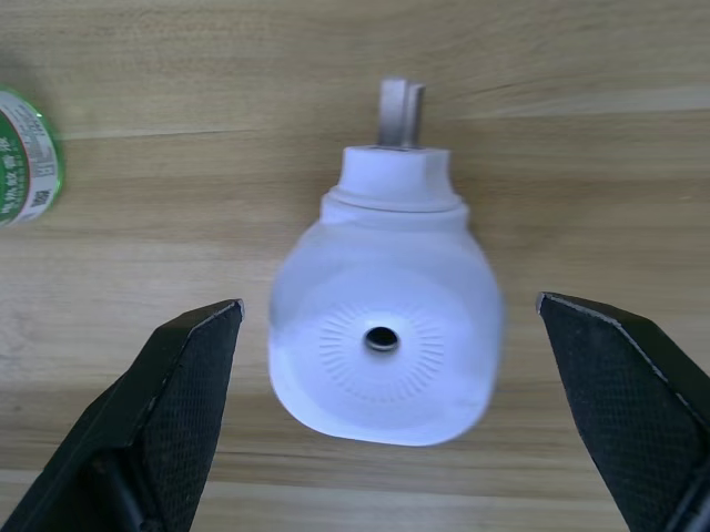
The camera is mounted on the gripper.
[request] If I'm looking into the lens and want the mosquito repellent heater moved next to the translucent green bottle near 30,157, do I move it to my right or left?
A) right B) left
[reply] A) right
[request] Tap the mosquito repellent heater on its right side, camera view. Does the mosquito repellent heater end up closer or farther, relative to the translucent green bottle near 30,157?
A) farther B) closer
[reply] B) closer
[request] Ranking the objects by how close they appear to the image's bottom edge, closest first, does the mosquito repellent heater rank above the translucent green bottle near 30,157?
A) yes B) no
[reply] A) yes
